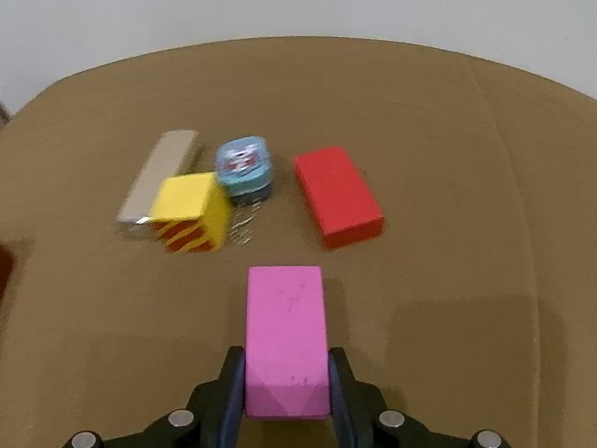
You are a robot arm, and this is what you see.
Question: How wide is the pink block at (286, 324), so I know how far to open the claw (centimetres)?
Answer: 3.0 cm

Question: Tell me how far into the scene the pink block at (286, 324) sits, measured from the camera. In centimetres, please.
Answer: 12.2 cm

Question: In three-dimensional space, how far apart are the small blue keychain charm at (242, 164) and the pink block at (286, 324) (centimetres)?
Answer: 9.7 cm

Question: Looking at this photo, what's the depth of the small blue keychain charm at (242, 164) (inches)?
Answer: 6.9 in

